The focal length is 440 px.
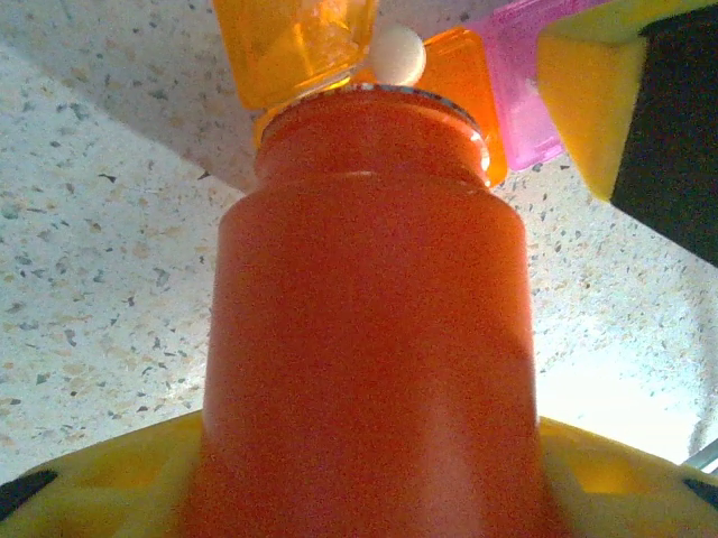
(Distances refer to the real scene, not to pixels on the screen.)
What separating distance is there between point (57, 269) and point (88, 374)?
3.1cm

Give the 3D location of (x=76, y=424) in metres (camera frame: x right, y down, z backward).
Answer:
(-0.078, 0.043, -0.120)

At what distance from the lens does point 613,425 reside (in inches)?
8.69

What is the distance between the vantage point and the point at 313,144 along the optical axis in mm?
63

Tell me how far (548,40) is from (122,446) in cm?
11.2

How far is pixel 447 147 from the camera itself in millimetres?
66

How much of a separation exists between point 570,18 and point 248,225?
0.09 m

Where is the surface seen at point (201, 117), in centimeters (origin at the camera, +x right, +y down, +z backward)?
(-3.8, -3.7, -10.5)

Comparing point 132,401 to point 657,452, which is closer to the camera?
point 132,401

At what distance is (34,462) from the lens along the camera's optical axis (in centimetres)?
11.9

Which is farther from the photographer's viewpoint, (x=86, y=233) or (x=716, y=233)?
(x=86, y=233)

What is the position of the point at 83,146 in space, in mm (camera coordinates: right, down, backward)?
(-63, -28, -99)

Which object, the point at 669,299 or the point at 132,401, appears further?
the point at 669,299

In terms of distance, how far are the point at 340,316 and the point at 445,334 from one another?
13mm

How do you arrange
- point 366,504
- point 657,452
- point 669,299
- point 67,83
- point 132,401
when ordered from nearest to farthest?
1. point 366,504
2. point 67,83
3. point 132,401
4. point 669,299
5. point 657,452

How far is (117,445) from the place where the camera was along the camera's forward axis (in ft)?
0.21

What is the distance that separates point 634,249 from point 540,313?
51mm

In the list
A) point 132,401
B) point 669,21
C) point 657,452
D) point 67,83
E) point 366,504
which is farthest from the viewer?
point 657,452

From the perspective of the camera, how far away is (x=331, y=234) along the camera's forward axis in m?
0.05

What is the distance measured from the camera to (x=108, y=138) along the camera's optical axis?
3.93 inches

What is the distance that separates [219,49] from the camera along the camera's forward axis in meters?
0.10

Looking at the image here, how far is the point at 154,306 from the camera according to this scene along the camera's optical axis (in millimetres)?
117

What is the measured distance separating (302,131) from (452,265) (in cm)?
3.0
